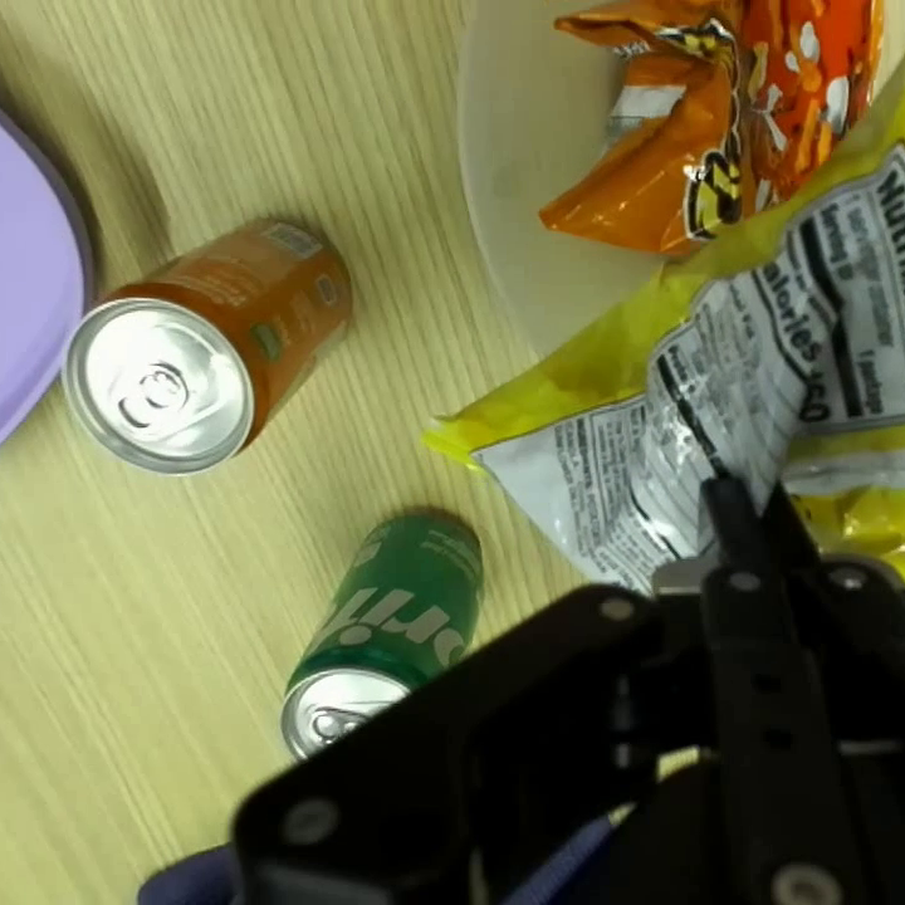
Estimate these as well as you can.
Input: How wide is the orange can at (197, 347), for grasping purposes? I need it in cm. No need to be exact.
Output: 5 cm
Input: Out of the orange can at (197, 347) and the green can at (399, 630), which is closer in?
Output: the orange can
